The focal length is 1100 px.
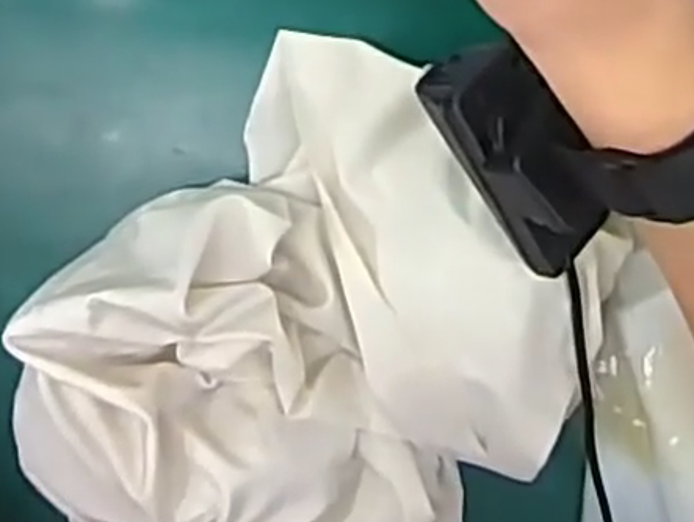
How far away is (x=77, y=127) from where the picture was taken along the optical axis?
1.323 feet

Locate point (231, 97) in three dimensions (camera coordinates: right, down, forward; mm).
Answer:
(-42, -59, 400)

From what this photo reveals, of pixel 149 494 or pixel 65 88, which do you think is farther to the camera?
pixel 65 88

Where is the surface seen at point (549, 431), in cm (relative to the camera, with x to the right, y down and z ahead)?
(7.0, 5.9, 38.0)

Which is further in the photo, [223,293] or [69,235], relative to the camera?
[69,235]

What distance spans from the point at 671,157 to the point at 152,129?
0.662ft

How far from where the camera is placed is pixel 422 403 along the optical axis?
374 millimetres

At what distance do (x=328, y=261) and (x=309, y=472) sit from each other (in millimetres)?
72

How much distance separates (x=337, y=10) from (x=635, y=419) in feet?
0.60

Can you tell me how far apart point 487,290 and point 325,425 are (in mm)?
77

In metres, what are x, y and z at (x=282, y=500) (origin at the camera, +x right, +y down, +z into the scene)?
(-0.022, 0.080, 0.373)

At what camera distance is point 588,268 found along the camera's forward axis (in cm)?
36.2

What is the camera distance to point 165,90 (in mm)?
400

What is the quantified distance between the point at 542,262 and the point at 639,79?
0.09 m

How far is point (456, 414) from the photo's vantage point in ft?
1.23

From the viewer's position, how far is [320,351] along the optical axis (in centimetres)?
39.1

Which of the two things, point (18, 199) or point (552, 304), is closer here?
point (552, 304)

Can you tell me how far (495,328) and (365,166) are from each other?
0.244ft

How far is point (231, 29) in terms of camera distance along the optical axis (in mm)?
396

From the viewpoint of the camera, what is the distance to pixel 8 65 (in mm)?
401

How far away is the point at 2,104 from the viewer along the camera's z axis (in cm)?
40.3
